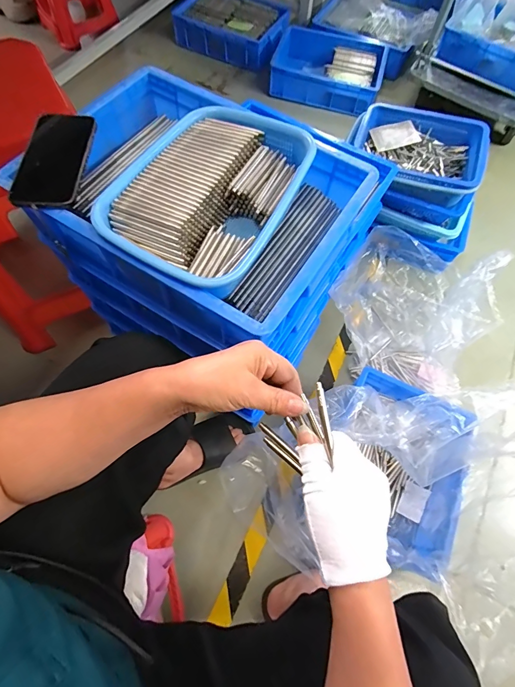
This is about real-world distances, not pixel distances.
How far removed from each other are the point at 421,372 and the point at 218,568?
63.5cm

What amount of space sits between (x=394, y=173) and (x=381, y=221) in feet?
0.539

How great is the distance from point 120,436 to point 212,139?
419 mm

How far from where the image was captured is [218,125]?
1.673 ft

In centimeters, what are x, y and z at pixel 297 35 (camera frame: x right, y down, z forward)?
(15.7, -121.6, 139.2)

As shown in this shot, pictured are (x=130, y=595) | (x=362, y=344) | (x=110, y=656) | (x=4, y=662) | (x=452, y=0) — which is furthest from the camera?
(x=452, y=0)

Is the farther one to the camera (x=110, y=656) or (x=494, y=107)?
(x=494, y=107)

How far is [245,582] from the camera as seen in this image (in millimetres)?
704

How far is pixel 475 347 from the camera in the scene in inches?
39.88

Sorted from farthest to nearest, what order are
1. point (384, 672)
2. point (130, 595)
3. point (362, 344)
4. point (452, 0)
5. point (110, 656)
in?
point (452, 0)
point (362, 344)
point (130, 595)
point (110, 656)
point (384, 672)

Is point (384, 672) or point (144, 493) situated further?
point (144, 493)

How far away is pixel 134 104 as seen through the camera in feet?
1.796

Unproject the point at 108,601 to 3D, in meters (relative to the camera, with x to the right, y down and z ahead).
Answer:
(-0.157, 0.272, 0.371)

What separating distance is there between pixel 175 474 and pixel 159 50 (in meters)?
1.527

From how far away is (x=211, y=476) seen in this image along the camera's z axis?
0.776 m

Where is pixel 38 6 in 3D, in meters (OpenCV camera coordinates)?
(-0.863, -1.331, 1.390)

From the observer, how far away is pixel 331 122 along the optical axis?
1.352 meters

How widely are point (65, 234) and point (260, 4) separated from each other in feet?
5.196

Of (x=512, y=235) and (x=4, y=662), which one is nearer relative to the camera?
(x=4, y=662)

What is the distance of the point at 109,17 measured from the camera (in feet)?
4.828

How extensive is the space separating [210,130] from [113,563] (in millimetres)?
581

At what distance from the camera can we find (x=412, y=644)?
1.133 feet

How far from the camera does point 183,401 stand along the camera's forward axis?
305 millimetres
